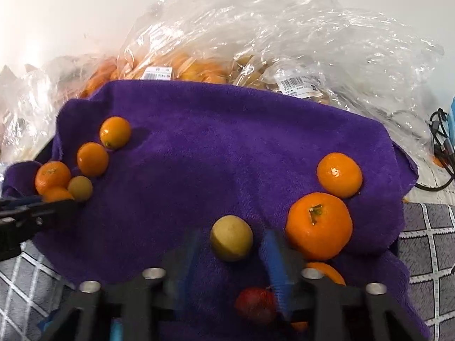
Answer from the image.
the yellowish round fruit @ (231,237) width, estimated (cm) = 2.5
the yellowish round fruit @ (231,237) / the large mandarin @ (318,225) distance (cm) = 4.9
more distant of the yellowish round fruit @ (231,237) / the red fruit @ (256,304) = yellowish round fruit
